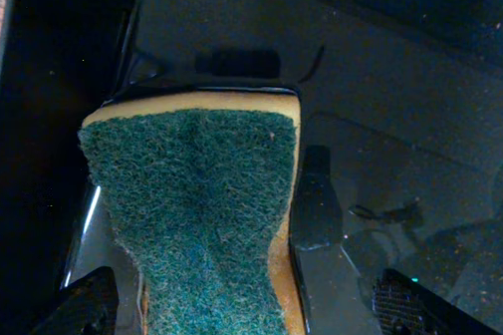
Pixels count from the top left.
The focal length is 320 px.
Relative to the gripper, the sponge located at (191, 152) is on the left.
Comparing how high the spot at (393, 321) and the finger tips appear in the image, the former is lower.
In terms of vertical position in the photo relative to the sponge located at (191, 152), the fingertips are further down.
